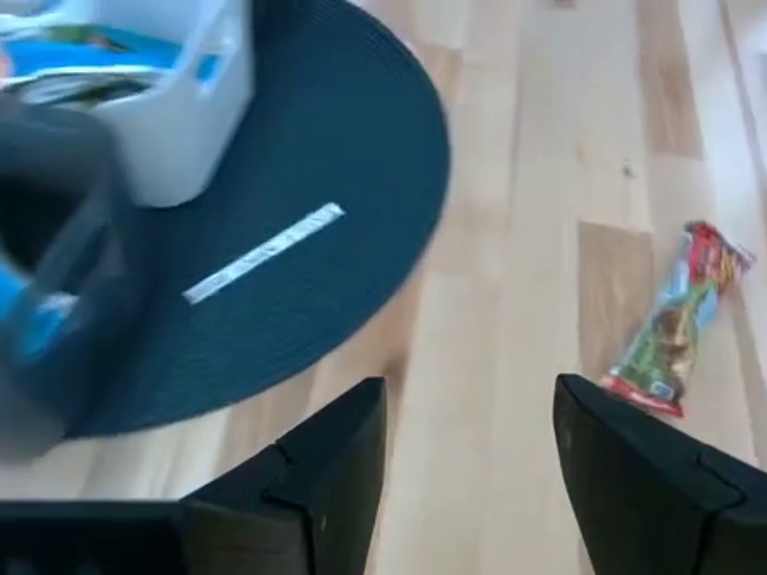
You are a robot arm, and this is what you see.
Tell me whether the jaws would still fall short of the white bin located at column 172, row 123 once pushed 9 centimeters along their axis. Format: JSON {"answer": true}
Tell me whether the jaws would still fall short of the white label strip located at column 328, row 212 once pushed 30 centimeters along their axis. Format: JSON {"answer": false}
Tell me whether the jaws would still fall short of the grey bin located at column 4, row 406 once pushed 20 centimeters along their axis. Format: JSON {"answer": false}
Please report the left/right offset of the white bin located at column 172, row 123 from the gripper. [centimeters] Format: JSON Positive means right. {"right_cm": -13.2}
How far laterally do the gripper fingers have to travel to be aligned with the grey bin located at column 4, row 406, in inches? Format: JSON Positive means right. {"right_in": -6.4}
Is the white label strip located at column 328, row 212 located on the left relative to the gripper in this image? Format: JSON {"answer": true}
